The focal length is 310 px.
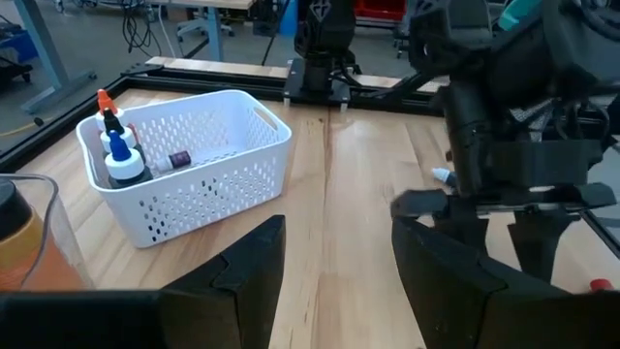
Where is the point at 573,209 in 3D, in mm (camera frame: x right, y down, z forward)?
(204, 26, 243)

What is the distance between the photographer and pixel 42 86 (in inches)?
93.35

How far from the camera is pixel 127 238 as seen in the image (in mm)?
320

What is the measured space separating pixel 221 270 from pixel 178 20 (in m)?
4.12

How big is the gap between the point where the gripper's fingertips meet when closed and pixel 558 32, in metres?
0.18

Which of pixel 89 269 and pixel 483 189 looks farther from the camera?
pixel 89 269

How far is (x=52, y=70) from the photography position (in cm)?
225.5

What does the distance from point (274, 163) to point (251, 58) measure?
9.902ft

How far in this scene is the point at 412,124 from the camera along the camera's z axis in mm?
562

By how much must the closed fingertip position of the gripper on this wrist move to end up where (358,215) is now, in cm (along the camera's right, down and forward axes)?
(4.5, 2.6, 26.2)

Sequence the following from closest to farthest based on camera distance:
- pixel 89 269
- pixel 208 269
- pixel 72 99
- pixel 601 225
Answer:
pixel 208 269, pixel 89 269, pixel 601 225, pixel 72 99

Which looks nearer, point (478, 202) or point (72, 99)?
point (478, 202)

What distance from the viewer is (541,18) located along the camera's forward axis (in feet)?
0.61

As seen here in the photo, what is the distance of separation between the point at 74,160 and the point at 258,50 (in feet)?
10.33

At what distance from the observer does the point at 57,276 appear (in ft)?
0.76

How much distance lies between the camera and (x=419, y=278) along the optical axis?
8.5cm

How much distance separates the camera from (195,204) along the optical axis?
30.7 centimetres

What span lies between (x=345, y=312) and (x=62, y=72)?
293.0 centimetres

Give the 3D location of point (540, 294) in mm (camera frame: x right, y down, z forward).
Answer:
(41, 21, 56)

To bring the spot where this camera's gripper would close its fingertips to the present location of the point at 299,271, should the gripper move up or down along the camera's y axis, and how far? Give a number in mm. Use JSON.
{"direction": "down", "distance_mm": 73}

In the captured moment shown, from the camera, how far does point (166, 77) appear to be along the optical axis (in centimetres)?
63.5

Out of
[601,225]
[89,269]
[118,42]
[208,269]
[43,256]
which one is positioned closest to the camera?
[208,269]

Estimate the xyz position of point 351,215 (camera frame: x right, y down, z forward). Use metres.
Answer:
(0.045, 0.045, 0.371)

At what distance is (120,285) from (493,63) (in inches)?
14.03

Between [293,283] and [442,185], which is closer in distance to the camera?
[293,283]

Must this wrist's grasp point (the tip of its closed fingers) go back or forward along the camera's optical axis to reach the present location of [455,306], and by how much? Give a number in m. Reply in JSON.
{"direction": "back", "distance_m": 0.041}

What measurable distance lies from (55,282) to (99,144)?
149mm
